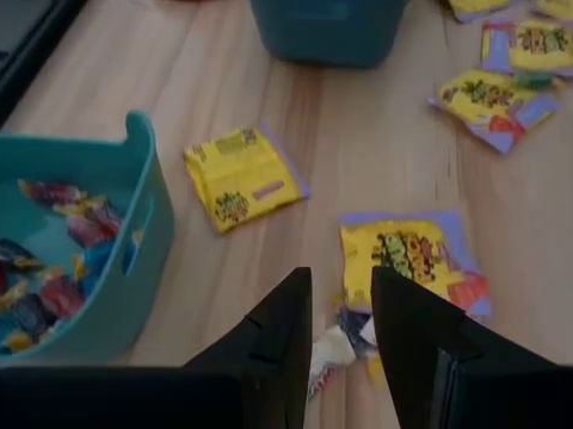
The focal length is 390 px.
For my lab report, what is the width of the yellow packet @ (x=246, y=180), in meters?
Around 0.070 meters, I'd say.
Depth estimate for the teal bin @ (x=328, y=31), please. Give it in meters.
It's roughly 0.312 meters from the lens.
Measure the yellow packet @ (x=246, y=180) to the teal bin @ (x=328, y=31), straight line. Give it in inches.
Just about 5.6 inches.
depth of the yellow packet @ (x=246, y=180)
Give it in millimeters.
About 280 millimeters from the camera.
